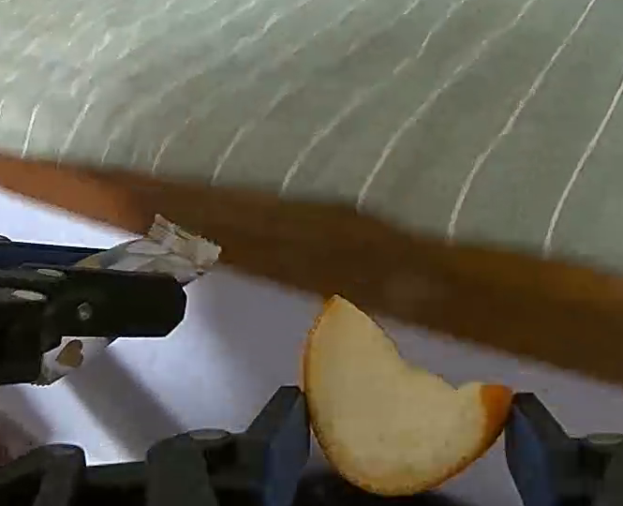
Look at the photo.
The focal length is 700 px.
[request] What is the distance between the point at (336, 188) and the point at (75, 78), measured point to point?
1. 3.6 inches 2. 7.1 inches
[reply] 2. 7.1 inches
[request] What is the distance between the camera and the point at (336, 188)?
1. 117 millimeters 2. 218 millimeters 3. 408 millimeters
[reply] 2. 218 millimeters
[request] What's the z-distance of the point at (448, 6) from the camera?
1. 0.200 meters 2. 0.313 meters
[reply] 2. 0.313 meters
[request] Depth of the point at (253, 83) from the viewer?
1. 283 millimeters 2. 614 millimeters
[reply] 1. 283 millimeters
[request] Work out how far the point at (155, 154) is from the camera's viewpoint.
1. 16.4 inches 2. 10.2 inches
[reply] 2. 10.2 inches
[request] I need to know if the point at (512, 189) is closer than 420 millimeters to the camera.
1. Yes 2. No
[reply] 1. Yes
